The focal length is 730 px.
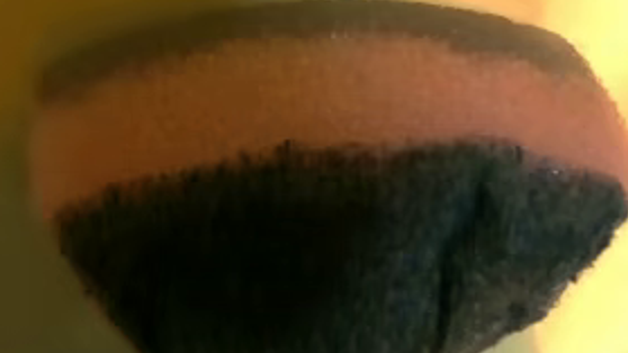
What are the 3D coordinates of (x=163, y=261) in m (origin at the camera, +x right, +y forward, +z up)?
(-0.013, 0.067, -0.008)

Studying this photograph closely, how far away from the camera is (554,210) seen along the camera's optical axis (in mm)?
69

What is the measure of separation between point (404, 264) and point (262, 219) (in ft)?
0.04

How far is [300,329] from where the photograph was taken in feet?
0.22

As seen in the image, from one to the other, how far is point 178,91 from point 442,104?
0.078 feet

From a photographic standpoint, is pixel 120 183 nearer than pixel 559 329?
Yes

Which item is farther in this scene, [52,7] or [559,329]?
[559,329]

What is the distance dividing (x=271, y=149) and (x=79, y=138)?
19mm

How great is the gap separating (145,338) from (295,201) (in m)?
0.02

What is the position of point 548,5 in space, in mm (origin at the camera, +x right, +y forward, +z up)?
(27, 82, 19)

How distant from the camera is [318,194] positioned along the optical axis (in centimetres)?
6.3

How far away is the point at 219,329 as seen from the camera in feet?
0.23

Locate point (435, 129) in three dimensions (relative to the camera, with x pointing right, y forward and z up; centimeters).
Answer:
(1.1, 6.4, 0.4)

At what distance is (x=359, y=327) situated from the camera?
2.63 inches

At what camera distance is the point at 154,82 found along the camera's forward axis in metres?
0.07

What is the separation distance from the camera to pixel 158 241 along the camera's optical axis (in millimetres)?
66

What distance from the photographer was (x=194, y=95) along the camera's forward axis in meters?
0.07

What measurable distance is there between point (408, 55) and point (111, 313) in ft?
0.12

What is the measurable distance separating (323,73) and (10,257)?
3.8 cm

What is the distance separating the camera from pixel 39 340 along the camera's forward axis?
0.263 feet
